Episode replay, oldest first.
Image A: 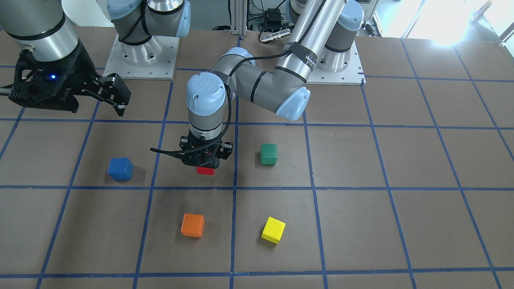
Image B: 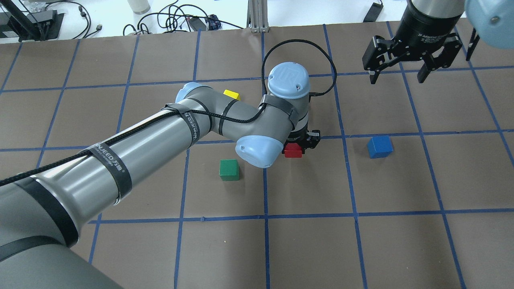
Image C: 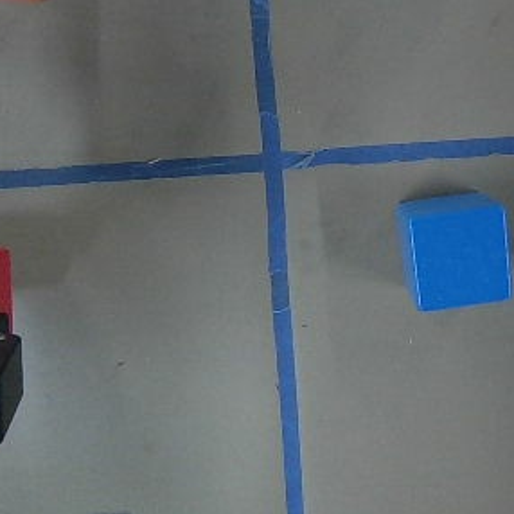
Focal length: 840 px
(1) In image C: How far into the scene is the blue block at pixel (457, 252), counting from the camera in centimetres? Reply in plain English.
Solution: Roughly 41 centimeters.
